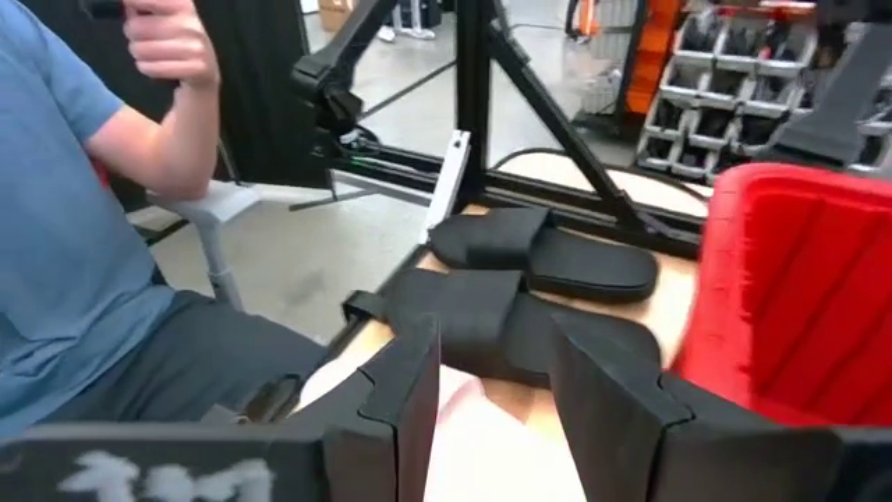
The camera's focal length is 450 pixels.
If the wrist rolled 180 degrees so the camera is upside down, would the black slide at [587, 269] show up to the right or left of the pebbled footbed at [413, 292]? left
To carry the pebbled footbed over to the black slide, should the arm head toward the right side of the frame? yes
